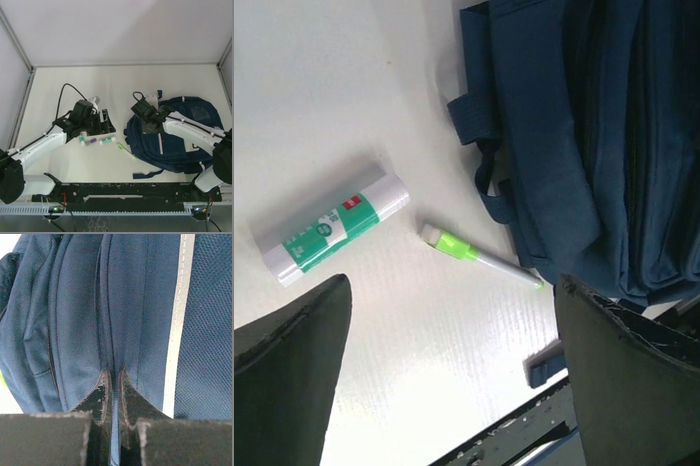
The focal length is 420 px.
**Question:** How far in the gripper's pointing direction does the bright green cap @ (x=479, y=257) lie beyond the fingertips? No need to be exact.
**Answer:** 9 cm

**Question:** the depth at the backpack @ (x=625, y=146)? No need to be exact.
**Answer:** 23 cm

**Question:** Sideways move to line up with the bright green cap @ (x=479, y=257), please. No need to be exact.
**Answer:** Right: 2 cm

